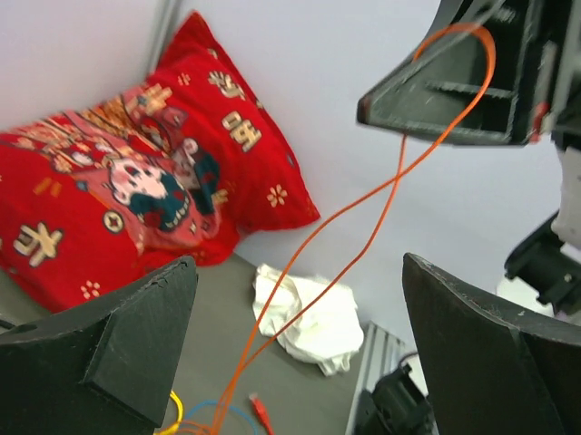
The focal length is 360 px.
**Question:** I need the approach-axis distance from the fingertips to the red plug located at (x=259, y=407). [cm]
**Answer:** 3.4

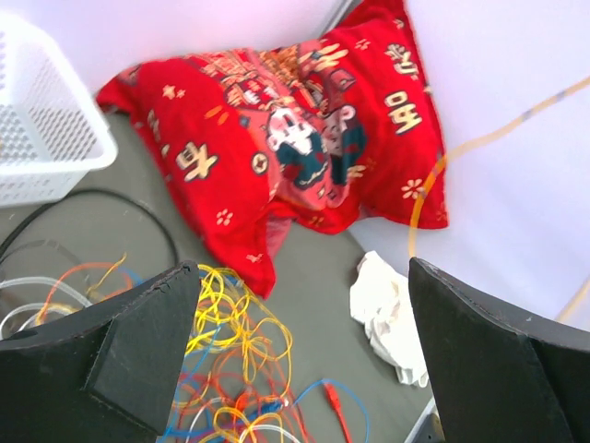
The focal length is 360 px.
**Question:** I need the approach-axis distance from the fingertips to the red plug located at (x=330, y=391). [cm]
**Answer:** 6.3

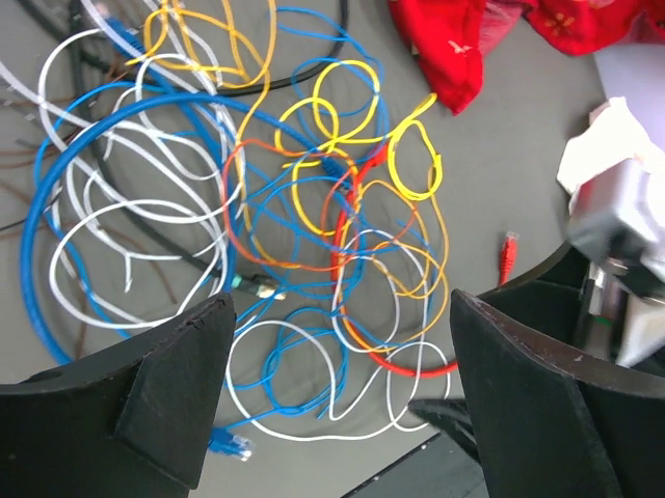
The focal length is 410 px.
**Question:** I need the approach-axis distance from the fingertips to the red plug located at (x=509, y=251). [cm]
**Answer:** 19.8

